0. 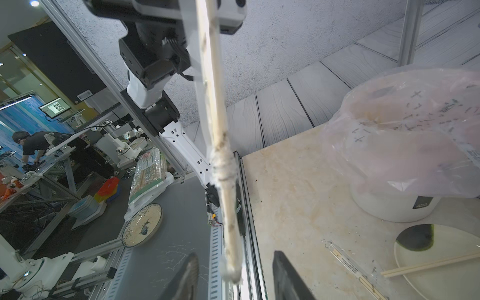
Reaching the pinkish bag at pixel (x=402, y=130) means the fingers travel 23.3 cm right, 1.6 cm up and 17.1 cm forward.
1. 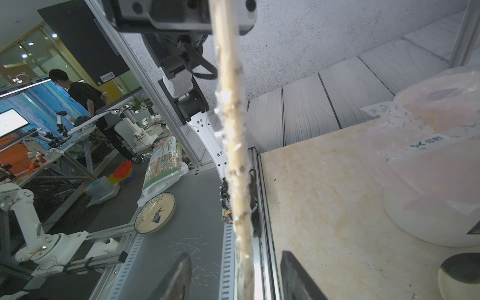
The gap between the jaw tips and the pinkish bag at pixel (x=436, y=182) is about 30.3 cm.
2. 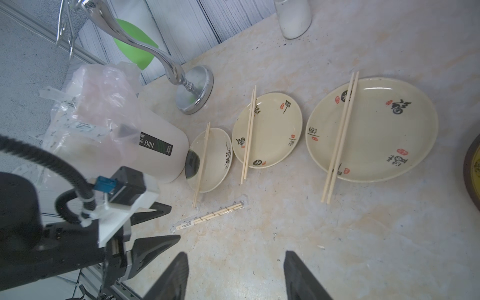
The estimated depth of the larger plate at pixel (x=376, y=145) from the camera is 23.8 cm.
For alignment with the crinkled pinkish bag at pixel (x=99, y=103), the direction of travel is left.
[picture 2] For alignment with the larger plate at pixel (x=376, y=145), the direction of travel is right.
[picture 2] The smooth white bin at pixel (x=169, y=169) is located 37.7 cm from the end effector's fingertips.
